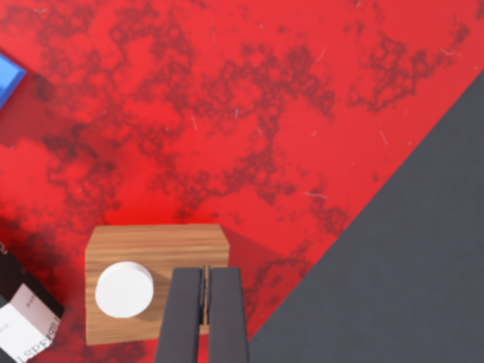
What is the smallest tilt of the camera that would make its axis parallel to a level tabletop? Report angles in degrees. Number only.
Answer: 68
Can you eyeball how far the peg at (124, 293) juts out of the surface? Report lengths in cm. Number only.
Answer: 0.6
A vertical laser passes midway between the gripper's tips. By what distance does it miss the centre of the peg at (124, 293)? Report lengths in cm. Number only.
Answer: 4.5
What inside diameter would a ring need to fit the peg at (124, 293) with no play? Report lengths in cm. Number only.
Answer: 2.7
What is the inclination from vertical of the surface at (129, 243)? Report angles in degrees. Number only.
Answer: 1
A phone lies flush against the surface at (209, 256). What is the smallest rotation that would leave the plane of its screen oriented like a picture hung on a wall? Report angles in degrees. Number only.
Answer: 90
